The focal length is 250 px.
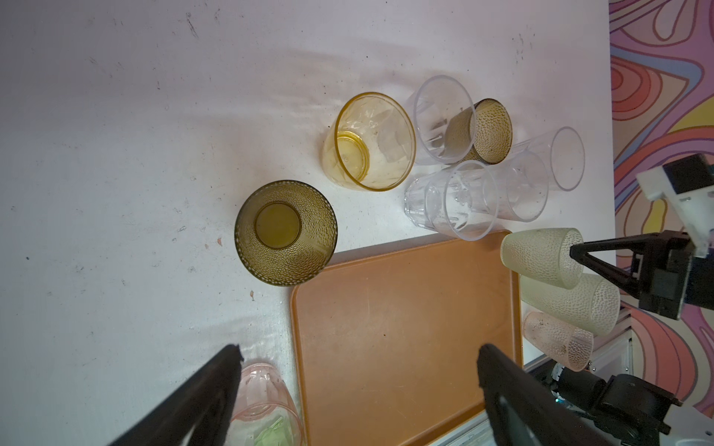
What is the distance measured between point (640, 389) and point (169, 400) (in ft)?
1.972

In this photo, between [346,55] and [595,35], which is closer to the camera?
[346,55]

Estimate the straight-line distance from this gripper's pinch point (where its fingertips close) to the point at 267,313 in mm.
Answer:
215

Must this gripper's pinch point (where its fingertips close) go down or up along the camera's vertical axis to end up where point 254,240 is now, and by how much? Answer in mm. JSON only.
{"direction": "up", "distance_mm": 30}

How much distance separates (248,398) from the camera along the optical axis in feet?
0.702

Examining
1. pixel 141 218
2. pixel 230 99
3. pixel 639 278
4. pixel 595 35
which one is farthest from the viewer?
pixel 595 35

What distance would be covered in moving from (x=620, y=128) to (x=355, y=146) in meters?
0.698

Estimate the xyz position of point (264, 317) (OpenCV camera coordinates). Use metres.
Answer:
(-0.105, 0.103, 0.277)

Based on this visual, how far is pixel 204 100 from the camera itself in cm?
24.8

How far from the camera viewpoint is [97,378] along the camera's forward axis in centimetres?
22.2

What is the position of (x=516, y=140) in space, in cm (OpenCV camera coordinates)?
(27.3, -12.8, 43.4)

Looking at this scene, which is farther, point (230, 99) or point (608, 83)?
point (608, 83)

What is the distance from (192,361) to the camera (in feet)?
0.824

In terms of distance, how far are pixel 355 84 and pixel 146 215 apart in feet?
0.850

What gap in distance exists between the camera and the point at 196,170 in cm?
24.6

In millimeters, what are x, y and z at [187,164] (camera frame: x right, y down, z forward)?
(-167, -50, 244)

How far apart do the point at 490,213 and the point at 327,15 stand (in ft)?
0.958

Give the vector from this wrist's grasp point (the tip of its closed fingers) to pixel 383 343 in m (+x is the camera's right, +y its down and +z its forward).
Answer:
(0.033, 0.105, 0.240)

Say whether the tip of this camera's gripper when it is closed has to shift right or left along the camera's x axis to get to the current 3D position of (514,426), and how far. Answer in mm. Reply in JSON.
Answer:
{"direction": "right", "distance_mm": 49}

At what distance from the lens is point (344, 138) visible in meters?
0.302

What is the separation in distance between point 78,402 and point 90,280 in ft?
0.330

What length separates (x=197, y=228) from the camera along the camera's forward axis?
9.78 inches

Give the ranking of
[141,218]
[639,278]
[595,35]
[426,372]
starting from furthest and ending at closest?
[595,35] > [426,372] > [639,278] > [141,218]

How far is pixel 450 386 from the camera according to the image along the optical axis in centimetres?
38.5

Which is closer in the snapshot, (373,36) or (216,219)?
(216,219)

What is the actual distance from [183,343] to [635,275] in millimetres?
514

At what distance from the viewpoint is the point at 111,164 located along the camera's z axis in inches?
8.71
